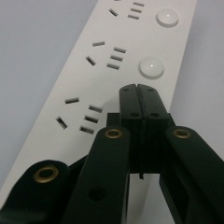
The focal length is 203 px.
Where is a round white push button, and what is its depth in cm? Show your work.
Location: (151, 67)
Edges: (138, 67), (164, 67)
Apparent size = 164 - 138 = 26 px
True size ~ 1.5 cm
Depth = focal length * true size / apparent size = 203 * 1.5 / 26 = 11.7 cm
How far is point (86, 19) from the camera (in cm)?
18.2
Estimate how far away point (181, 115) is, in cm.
14.6
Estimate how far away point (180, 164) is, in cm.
6.2
